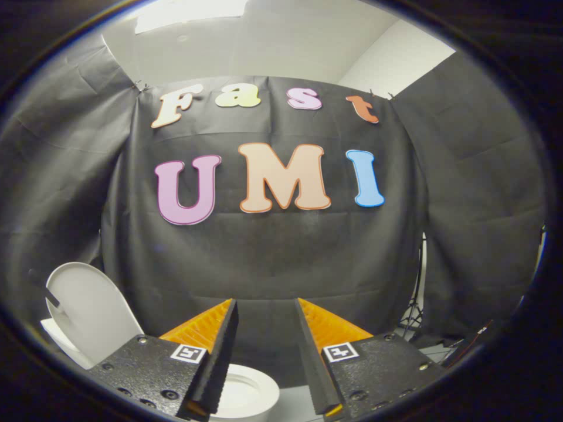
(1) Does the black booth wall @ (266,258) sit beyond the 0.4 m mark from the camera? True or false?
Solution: true
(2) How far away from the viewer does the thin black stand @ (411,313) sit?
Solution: 0.685 m
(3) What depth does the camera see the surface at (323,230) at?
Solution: 0.685 m
